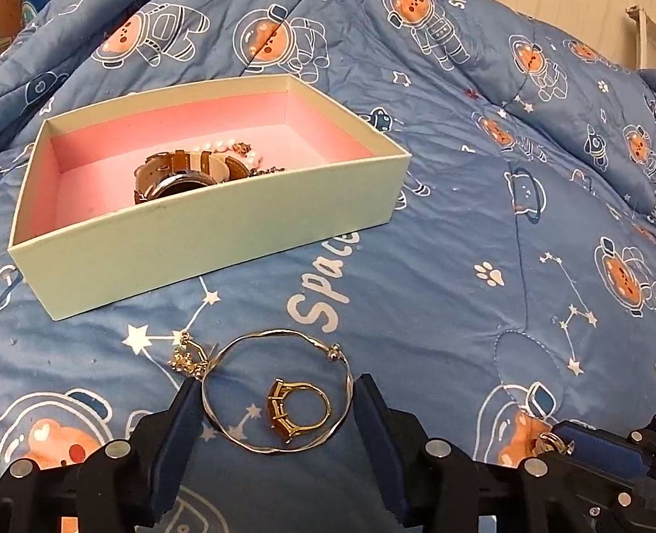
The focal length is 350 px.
Of the point at (86, 348) and the point at (315, 115), the camera is farther from the point at (315, 115).
Seen from the camera, the point at (231, 37) lies at a depth of 28.0 centimetres.
The range from the camera to the point at (164, 488) is 6.3 centimetres.
For the point at (320, 363) versus the point at (501, 90), closer to the camera is the point at (320, 363).
